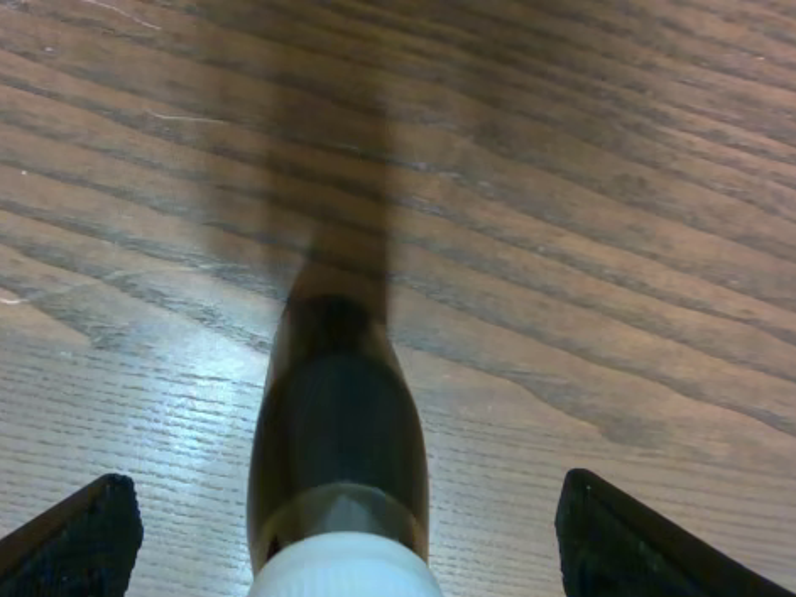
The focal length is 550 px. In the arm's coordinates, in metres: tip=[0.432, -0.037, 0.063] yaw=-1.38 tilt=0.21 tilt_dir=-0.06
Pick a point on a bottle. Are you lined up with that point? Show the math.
Bottle: pixel (340, 472)
Spot straight below the gripper: (317, 357)
Error right in the image ≈ 0.001 m
Error up in the image ≈ 0.010 m (measured parallel to the ground, though from here the point appears below the landing spot)
Image right, in the arm's axes = (cos(yaw), sin(yaw)) = (cos(-1.38), sin(-1.38)) = (0.190, -0.982)
Image up, in the arm's axes = (-sin(yaw), cos(yaw)) = (0.982, 0.190)
Move = error right × image right + error up × image up = 0.001 × (0.190, -0.982) + 0.010 × (0.982, 0.190) = (0.010, 0.001) m
New position = tip + move = (0.432, -0.037) + (0.010, 0.001) = (0.442, -0.036) m
Length of the move = √(0.010² + 0.001²) = 0.010 m
Lined up (within 0.02 m)? 0.010 < 0.02, so yes
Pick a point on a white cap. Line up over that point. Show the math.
White cap: pixel (340, 569)
Spot straight below the gripper: (317, 357)
Error right in the image ≈ 0.000 m
Error up in the image ≈ 0.008 m (measured parallel to the ground, though from here the point appears below the landing spot)
Image right, in the arm's axes = (cos(yaw), sin(yaw)) = (cos(-1.38), sin(-1.38)) = (0.190, -0.982)
Image up, in the arm's axes = (-sin(yaw), cos(yaw)) = (0.982, 0.190)
Move = error right × image right + error up × image up = 0.000 × (0.190, -0.982) + 0.008 × (0.982, 0.190) = (0.008, 0.002) m
New position = tip + move = (0.432, -0.037) + (0.008, 0.002) = (0.440, -0.035) m
Length of the move = √(0.008² + 0.002²) = 0.008 m
Lined up to begin with (within 0.02 m)? 0.008 < 0.02, so yes
